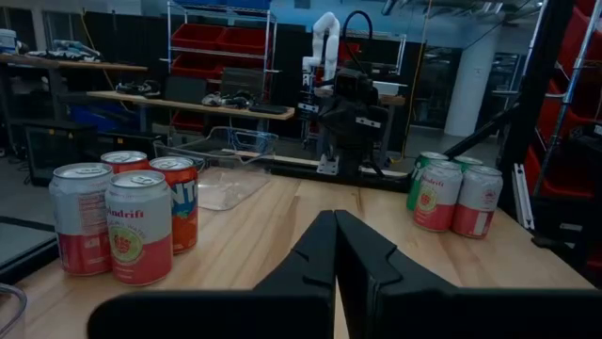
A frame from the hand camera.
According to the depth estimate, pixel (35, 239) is 1.78 m from the camera.
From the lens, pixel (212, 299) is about 0.03 m away.
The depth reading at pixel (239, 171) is 0.75 m.
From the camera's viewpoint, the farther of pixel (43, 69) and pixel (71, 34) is pixel (71, 34).
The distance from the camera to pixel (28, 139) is 2.45 m.
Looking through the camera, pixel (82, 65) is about 2.85 m away.
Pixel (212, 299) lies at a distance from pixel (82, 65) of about 3.65 m.
